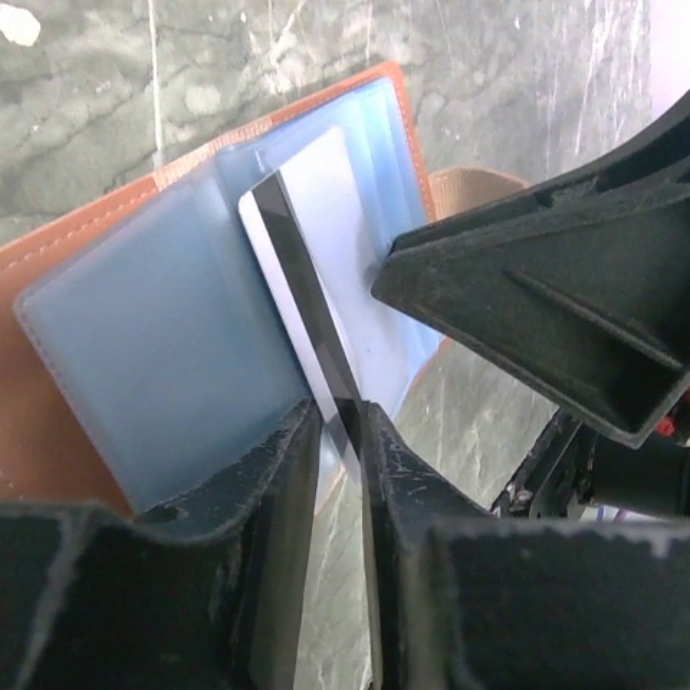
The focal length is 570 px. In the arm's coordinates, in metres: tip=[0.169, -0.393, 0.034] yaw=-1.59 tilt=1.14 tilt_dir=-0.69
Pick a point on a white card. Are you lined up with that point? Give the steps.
White card: pixel (339, 200)
Spot straight below the gripper: (327, 413)
Offset right in the picture: about 0.002 m
Offset up in the picture: about 0.059 m
Picture right, in the arm's axes = (cos(yaw), sin(yaw)) = (cos(-1.59), sin(-1.59)) = (-0.019, -1.000)
Picture up, in the arm's axes = (-sin(yaw), cos(yaw)) = (1.000, -0.019)
Move = offset right * picture right + offset up * picture up = 0.002 * (-0.019, -1.000) + 0.059 * (1.000, -0.019) = (0.059, -0.003) m
New position = tip + move = (0.169, -0.393) + (0.059, -0.003) = (0.228, -0.396) m
Distance to move = sqrt(0.059^2 + (-0.003)^2) = 0.059 m
Lined up (within 0.02 m)? 0.059 >= 0.02, so no
